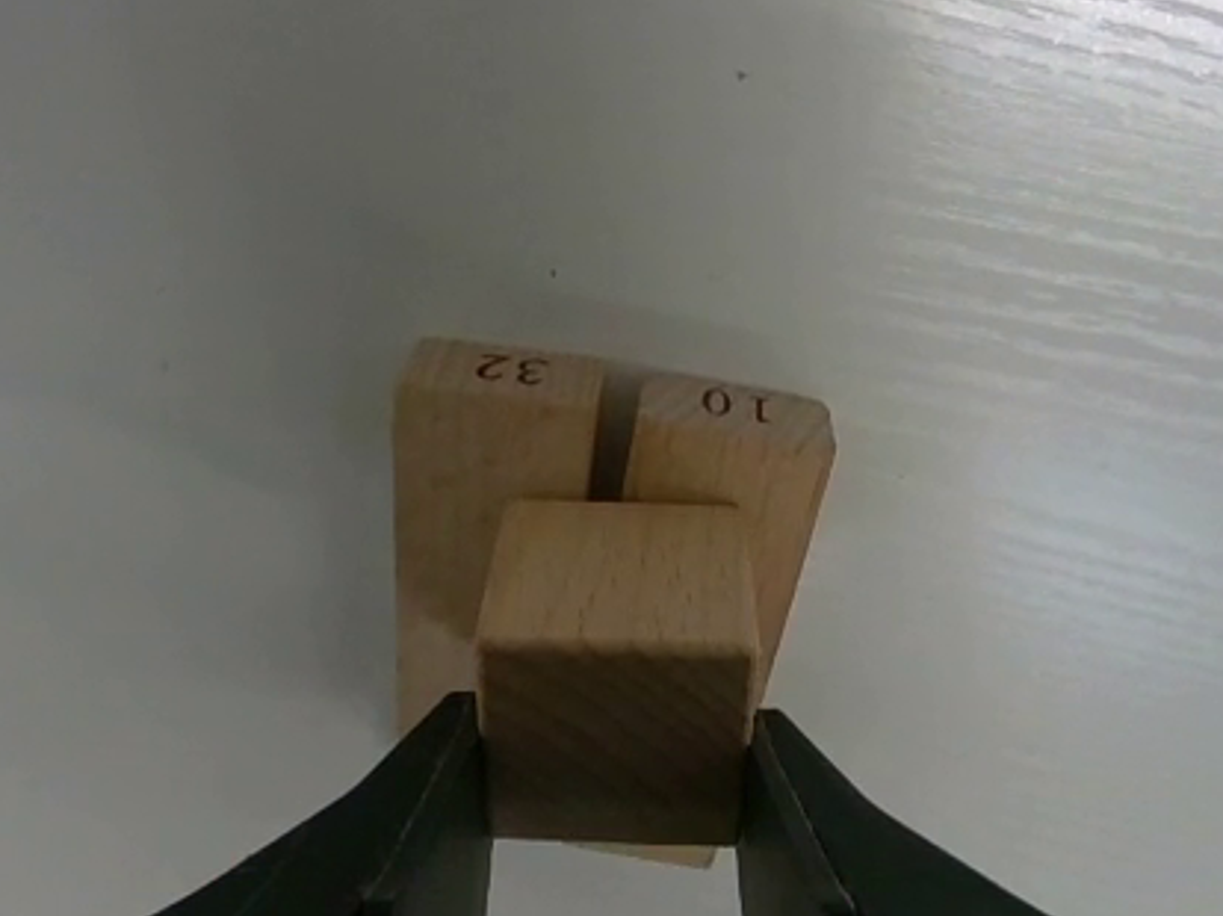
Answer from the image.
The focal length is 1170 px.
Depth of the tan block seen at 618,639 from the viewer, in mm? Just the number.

119

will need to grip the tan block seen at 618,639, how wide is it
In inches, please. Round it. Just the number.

1

